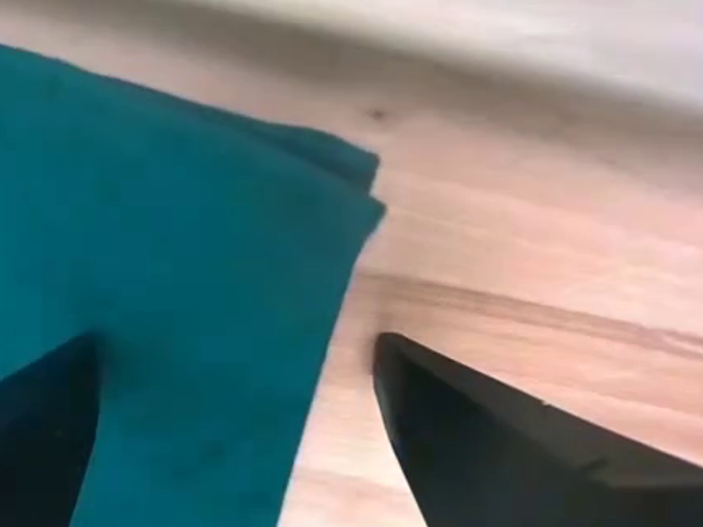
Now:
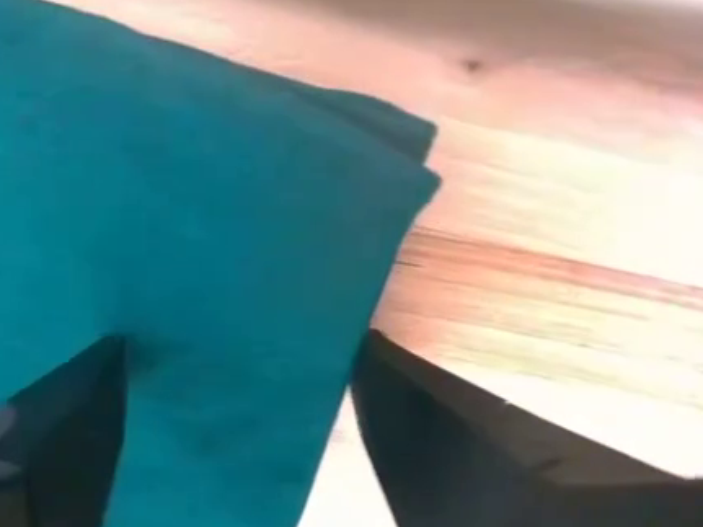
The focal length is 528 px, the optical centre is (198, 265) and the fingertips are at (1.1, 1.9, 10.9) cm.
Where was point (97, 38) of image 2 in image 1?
[45, 79]
